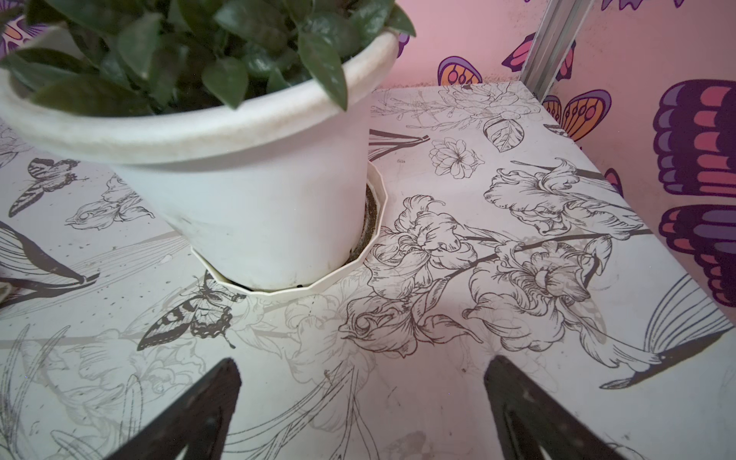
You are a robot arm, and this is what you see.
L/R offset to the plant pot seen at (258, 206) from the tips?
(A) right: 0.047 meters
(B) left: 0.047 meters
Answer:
B
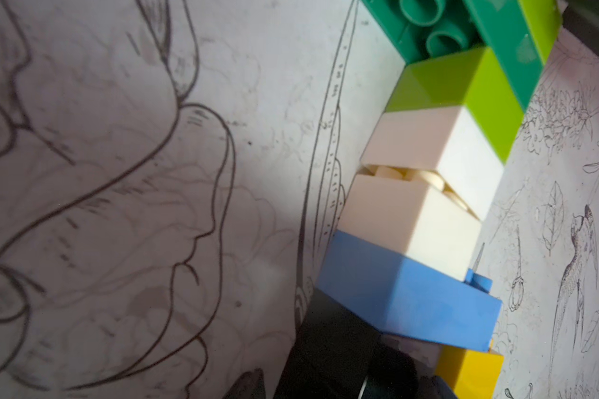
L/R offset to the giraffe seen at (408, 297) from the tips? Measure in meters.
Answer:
Right: 0.018 meters
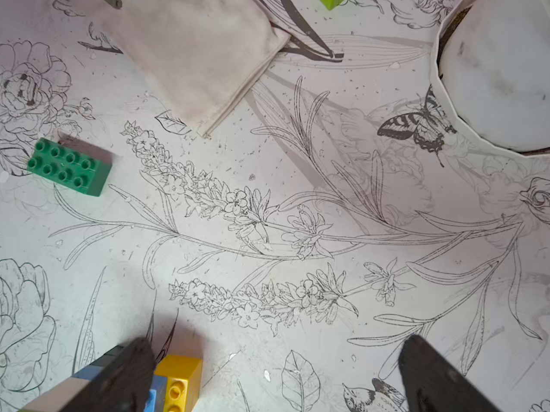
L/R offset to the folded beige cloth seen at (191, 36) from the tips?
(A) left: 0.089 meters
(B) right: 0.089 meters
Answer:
A
